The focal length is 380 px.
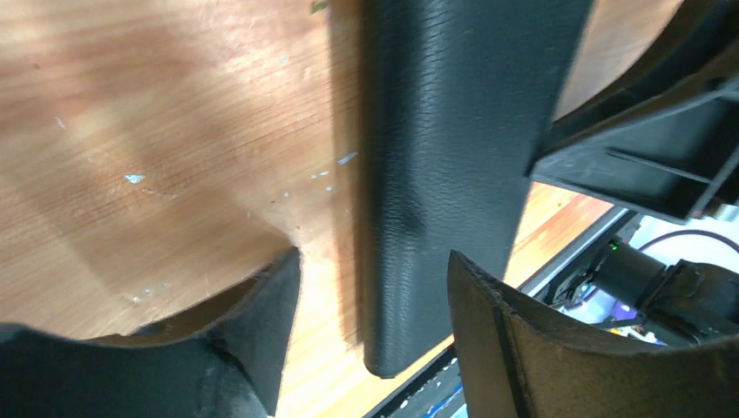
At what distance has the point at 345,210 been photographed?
15.6 centimetres

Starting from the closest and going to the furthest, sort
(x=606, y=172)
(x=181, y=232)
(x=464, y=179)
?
1. (x=181, y=232)
2. (x=464, y=179)
3. (x=606, y=172)

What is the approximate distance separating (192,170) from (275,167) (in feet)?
0.086

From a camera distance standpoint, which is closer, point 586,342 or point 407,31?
point 586,342

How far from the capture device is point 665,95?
0.536 ft

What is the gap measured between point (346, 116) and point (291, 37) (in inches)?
1.31

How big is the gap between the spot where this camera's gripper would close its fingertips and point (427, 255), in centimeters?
3.1

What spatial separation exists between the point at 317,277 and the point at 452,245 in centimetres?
6.5

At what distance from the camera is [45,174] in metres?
0.088

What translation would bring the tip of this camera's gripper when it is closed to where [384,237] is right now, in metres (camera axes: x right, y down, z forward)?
(0.005, -0.007, 0.005)

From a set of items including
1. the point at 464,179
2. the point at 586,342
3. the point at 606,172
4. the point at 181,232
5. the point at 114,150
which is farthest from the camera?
the point at 606,172

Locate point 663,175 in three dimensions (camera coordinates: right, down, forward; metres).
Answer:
(0.141, -0.018, 0.183)

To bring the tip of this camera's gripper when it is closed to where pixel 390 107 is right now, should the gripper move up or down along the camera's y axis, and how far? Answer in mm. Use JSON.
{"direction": "up", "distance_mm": 52}

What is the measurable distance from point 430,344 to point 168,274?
5.82 inches

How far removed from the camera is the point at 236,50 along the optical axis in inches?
3.95

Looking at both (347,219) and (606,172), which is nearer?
(347,219)

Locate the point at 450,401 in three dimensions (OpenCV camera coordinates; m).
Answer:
(0.076, 0.193, 0.382)

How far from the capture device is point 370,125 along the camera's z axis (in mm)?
131

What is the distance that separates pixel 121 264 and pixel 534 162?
0.177 meters

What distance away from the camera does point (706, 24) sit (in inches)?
7.00

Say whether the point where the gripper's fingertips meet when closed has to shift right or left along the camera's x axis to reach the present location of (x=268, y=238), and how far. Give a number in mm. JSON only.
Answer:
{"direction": "left", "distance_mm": 38}

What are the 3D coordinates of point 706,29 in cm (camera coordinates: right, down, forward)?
(15.7, -8.8, 17.8)

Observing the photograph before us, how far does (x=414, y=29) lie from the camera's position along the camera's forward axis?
11.1cm

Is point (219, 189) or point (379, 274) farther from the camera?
point (379, 274)

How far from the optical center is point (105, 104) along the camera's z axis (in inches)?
3.48

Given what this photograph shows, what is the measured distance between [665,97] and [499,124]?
77mm

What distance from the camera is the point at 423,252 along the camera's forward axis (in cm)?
16.6
